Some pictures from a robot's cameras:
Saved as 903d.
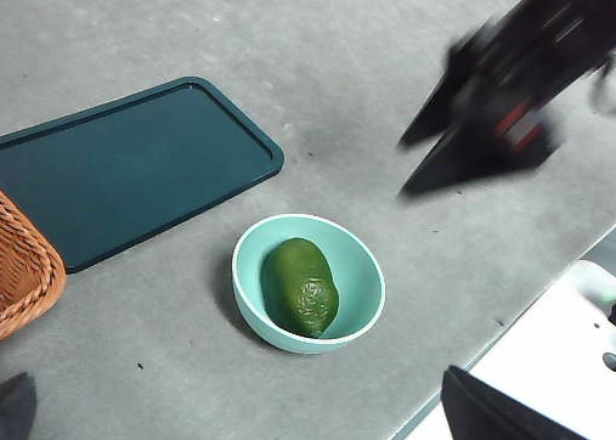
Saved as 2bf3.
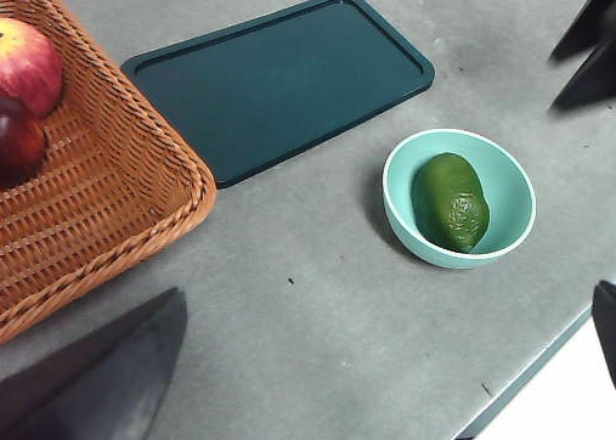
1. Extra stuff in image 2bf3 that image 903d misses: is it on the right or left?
left
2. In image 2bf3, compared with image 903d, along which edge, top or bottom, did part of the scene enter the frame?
bottom
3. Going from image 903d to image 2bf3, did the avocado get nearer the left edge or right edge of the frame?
right edge
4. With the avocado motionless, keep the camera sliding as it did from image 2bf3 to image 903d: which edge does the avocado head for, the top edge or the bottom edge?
the bottom edge
